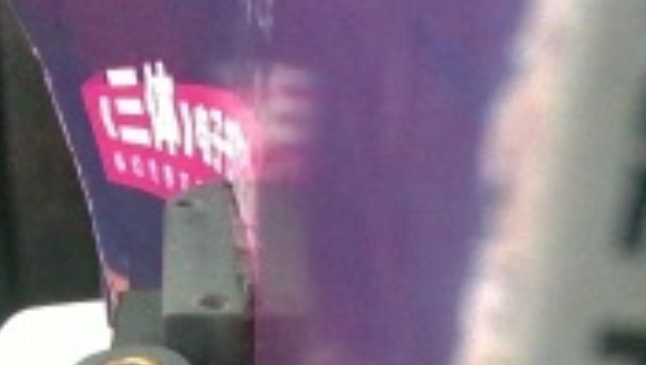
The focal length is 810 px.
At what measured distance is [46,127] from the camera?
158.8 centimetres

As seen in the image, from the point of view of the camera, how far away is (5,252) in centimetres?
154.6

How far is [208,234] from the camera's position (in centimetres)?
10.8

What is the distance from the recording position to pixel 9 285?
5.116ft

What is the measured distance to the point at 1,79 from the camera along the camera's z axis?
4.880 feet

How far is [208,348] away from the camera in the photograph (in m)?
0.092

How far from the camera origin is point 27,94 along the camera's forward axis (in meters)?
1.542
